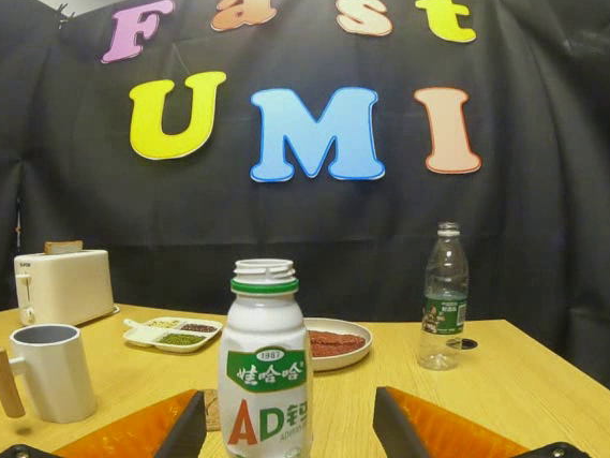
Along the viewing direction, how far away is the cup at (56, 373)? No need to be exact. around 24 cm
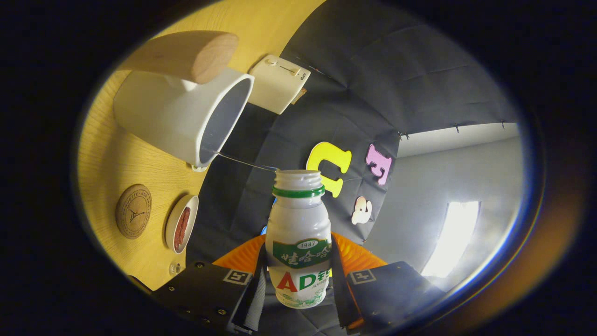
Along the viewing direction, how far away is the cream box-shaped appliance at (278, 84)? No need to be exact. around 38 cm
